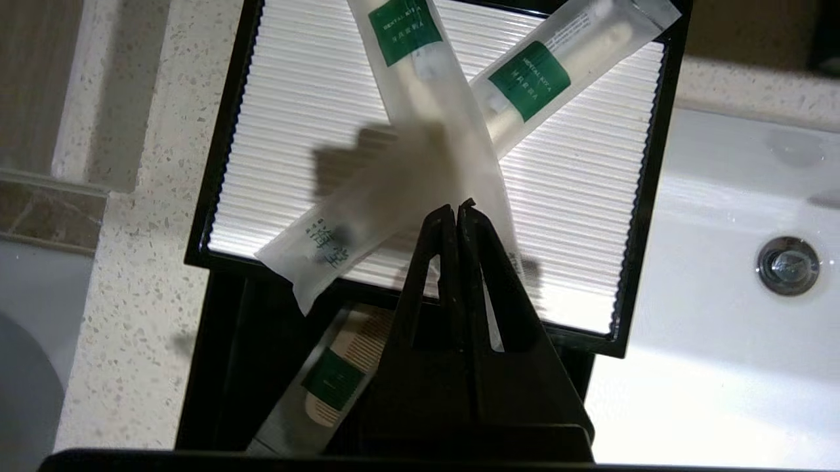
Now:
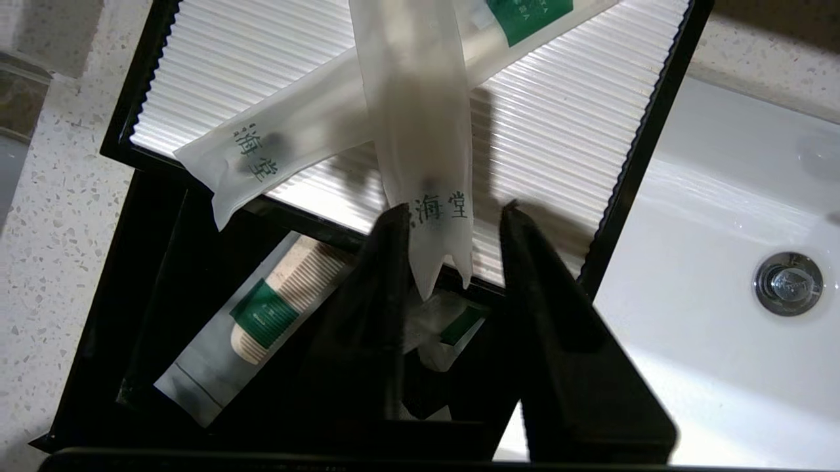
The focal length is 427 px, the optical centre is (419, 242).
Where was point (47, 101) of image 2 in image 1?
[106, 217]
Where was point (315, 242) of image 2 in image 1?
[372, 308]
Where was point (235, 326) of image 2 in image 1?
[307, 395]
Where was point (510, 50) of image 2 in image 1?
[525, 125]
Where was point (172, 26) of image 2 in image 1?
[231, 145]
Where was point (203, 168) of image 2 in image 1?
[283, 264]
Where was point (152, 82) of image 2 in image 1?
[221, 194]
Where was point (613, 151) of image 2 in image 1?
[622, 192]
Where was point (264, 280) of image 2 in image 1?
[329, 348]
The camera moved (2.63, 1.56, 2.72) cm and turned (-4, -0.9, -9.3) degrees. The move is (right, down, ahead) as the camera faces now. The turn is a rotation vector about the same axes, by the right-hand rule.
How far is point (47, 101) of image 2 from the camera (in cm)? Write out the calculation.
Same point in image 1: (106, 217)
Lens distortion: small
With the camera's turn undone = (106, 217) rotated by (4, 0.9, 9.3) degrees = (123, 138)
Shift in x = 123 − 47 = 76 px
Pixels from centre = 123 − 419 = -296 px
Depth = (focal length × move right − pixels from centre × move ahead) / shift = (427 × 2.63 − (-296) × 2.72) / 76 = (1123.01 − (-805.12)) / 76 = 1928.13 / 76 = 25.4 cm
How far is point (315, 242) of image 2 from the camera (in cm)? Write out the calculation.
Same point in image 1: (372, 308)
Lens distortion: small
With the camera's turn undone = (372, 308) rotated by (4, 0.9, 9.3) degrees = (372, 270)
Shift in x = 372 − 315 = 57 px
Pixels from centre = 372 − 419 = -47 px
Depth = (focal length × move right − pixels from centre × move ahead) / shift = (427 × 2.63 − (-47) × 2.72) / 57 = (1123.01 − (-127.84)) / 57 = 1250.85 / 57 = 21.9 cm
